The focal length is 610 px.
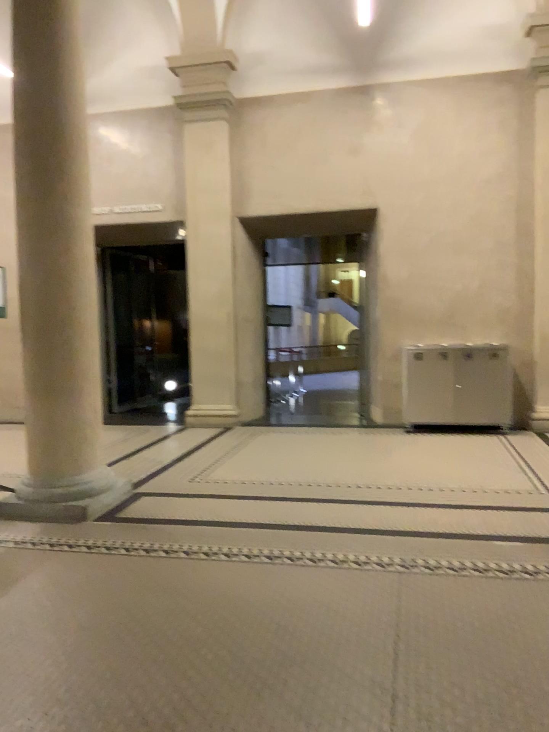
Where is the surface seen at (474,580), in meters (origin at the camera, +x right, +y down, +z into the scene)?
(1.02, 1.13, 3.09)

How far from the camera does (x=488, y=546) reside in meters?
3.55

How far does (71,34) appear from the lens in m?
4.23

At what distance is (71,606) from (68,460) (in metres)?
1.60

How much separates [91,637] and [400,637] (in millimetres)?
1310

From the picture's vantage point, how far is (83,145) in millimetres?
4305

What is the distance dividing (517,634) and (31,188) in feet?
13.2

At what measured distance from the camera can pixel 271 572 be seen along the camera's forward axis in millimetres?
3266

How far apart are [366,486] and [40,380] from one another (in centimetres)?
258

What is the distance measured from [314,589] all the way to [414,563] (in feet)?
2.10

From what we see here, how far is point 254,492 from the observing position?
4777 mm

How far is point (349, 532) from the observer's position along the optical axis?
387 cm

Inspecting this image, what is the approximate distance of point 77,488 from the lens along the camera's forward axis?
14.6ft

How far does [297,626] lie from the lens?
2672mm

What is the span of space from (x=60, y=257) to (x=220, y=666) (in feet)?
9.76

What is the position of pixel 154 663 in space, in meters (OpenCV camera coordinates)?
(-0.47, 1.20, 2.40)

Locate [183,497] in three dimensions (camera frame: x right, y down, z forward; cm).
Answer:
(-69, 106, 464)

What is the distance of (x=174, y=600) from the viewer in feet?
9.66
